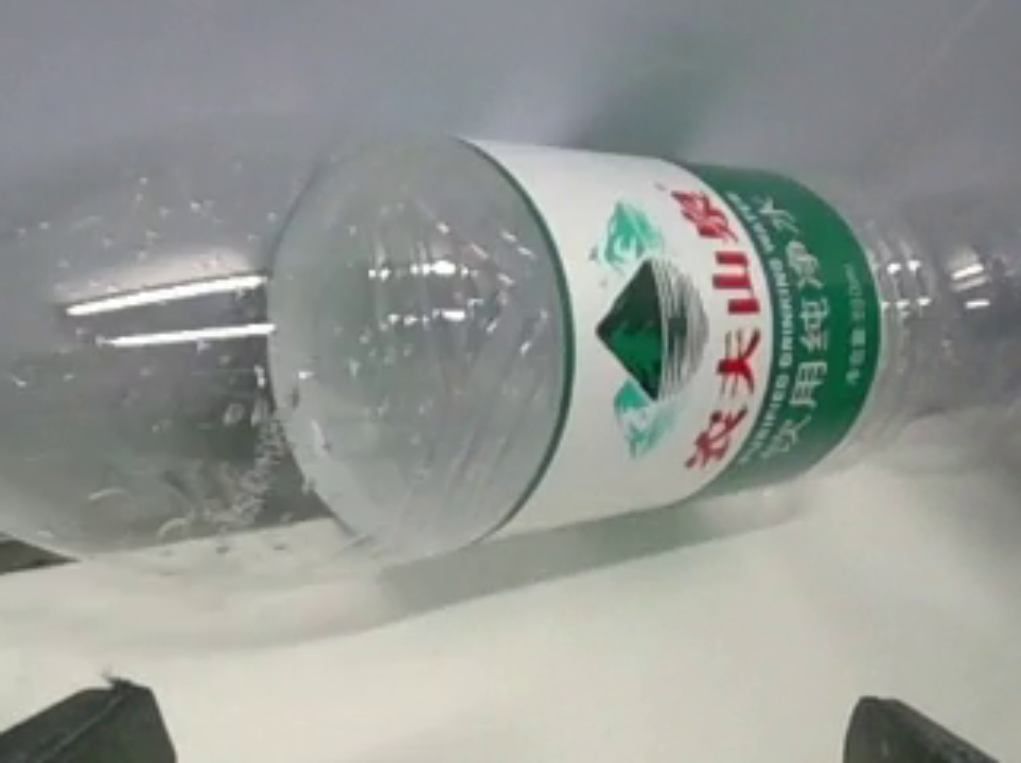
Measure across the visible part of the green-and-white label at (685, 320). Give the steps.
Real span: about 5.3 cm
Edge pixels: (677, 168), (696, 495)
Span in pixels = sqrt((696 - 677)^2 + (495 - 168)^2) = 328 px
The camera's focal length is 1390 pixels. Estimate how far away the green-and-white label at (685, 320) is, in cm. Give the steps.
Distance = focal length * real span / span in pixels = 1390 * 5.3 / 328 = 22.5 cm
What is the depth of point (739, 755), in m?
0.24
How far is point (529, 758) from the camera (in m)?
0.21
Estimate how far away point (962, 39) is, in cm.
29.8
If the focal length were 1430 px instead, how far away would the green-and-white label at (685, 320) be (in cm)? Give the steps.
Distance = focal length * real span / span in pixels = 1430 * 5.3 / 328 = 23.1 cm
